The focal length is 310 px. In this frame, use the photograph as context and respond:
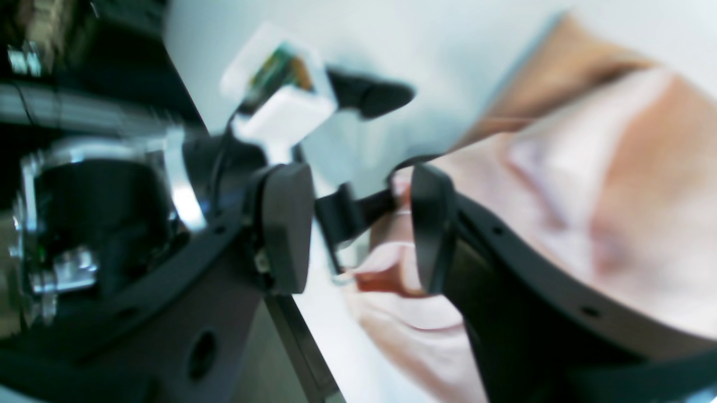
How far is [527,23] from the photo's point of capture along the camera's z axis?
136 mm

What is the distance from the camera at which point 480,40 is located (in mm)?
150

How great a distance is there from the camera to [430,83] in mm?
168

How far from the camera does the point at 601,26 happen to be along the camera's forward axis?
11.8cm

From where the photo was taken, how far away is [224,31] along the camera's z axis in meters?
0.295

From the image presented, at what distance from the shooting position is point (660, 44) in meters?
0.107

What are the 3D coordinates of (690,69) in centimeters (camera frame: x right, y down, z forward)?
(11.4, -4.6, 10.3)

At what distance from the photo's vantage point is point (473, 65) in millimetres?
153

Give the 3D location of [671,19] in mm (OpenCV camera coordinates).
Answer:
(109, -64, 105)

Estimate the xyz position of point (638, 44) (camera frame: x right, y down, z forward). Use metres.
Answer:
(0.103, -0.058, 0.111)

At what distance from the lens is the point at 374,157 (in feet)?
0.652

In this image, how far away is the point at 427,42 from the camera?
0.168m
